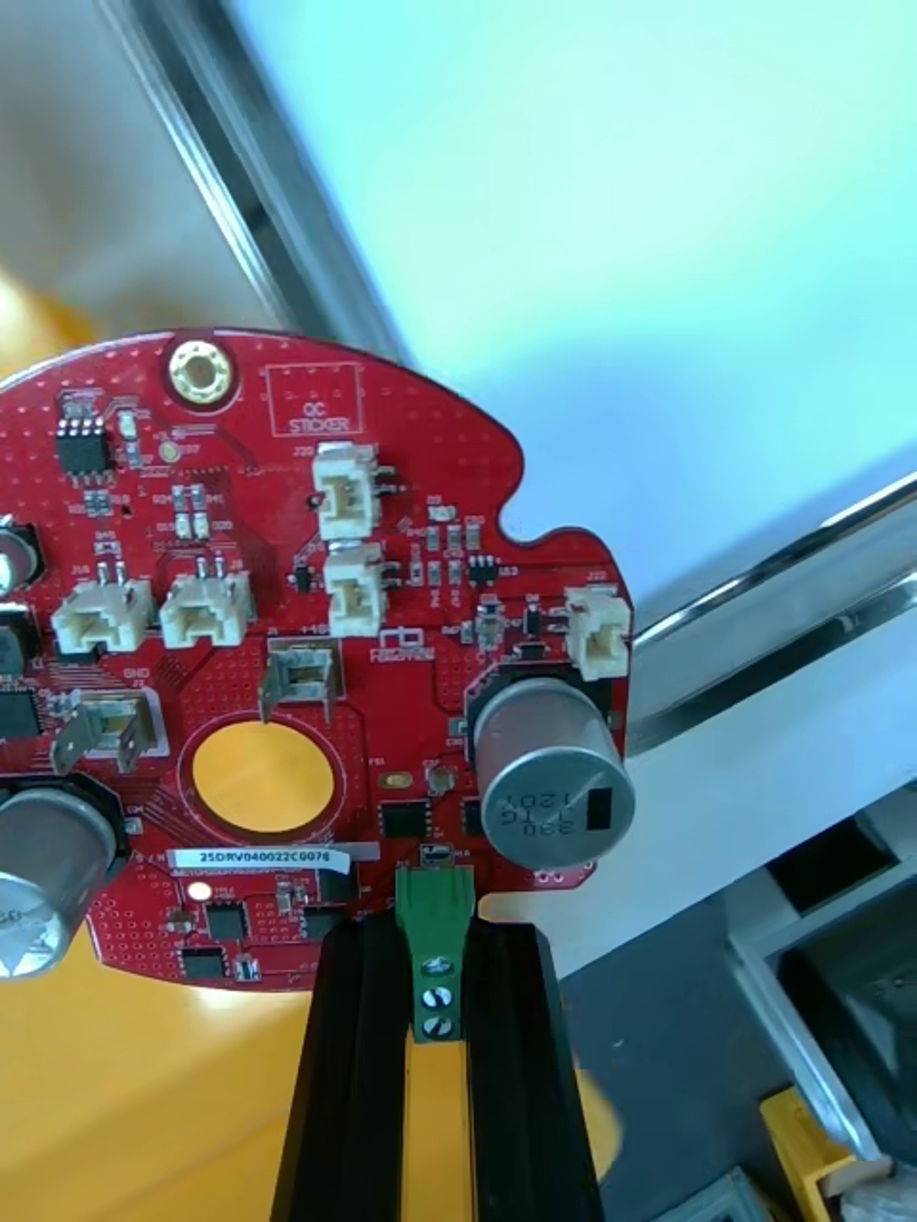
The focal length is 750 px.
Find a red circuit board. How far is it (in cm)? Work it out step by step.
Position in the image: (444, 478)
Endpoints: (35, 659), (566, 659)
Apparent size = 566 − 35 = 531 px
Real size ≈ 6.9 cm
Depth = focal length × real size ÷ apparent size = 750 × 6.9 ÷ 531 = 9.7 cm
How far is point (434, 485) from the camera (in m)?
0.090
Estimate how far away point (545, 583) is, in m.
0.095
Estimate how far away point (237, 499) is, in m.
0.089
